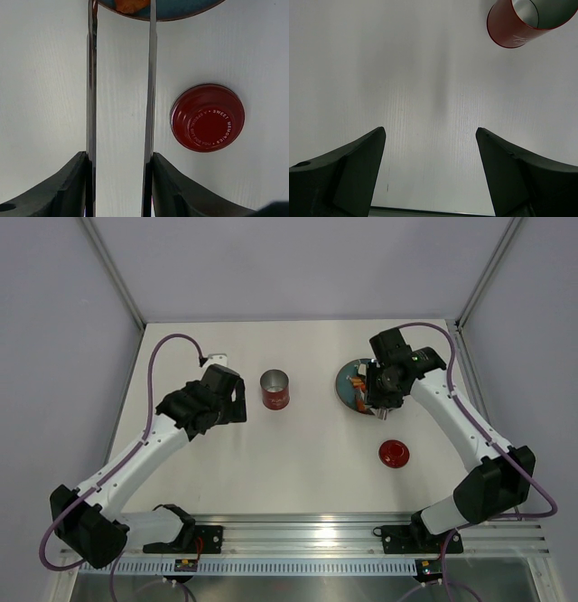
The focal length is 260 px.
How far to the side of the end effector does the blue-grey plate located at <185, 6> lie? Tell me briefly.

6 centimeters right, roughly.

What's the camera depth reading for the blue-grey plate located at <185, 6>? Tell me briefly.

Roughly 25 centimeters.

